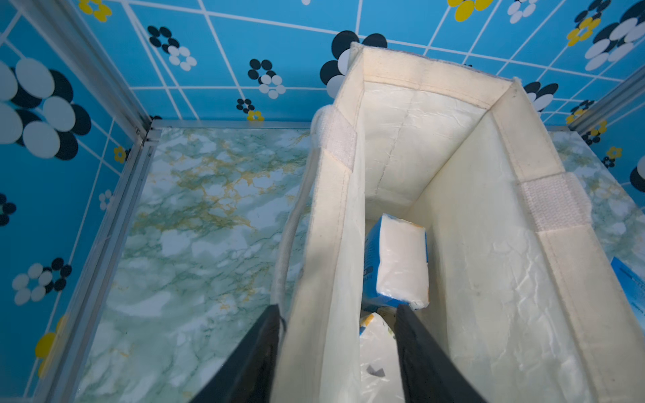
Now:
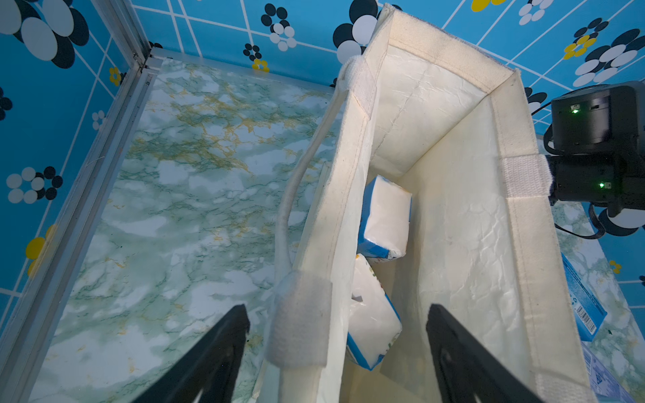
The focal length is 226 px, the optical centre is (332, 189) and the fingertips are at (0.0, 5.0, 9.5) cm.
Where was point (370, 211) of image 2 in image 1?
[380, 258]
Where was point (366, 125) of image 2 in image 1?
[348, 179]
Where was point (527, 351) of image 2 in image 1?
out of view
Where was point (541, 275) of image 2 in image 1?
[607, 335]
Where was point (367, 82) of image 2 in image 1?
[342, 131]
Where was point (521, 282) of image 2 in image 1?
[583, 347]
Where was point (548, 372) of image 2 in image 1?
out of view
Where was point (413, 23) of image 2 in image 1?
[387, 56]
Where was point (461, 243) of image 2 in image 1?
[491, 294]
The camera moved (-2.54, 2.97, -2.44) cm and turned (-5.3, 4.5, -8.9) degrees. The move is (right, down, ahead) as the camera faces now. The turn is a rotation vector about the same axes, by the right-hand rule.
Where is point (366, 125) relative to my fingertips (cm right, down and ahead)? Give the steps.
In image 1: (348, 179)
Lens distortion: small, but non-square pixels can throw off triangulation
Depth ≈ 18.5 cm
Right of the camera ≈ 2.7 cm
Down from the camera ≈ -4.9 cm
Offset = (right, down, depth) − fingertips = (2.7, -4.9, 18.5) − (0.0, 5.0, 9.5) = (2.7, -9.9, 9.0) cm
Between the fingers? no
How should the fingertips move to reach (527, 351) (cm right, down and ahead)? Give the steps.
In image 1: out of view, so can't triangulate
Depth ≈ 16.9 cm
Right of the camera ≈ 14.5 cm
Down from the camera ≈ 11.5 cm
Offset = (right, down, depth) − fingertips = (14.5, 11.5, 16.9) − (0.0, 5.0, 9.5) = (14.5, 6.5, 7.4) cm
Between the fingers? no
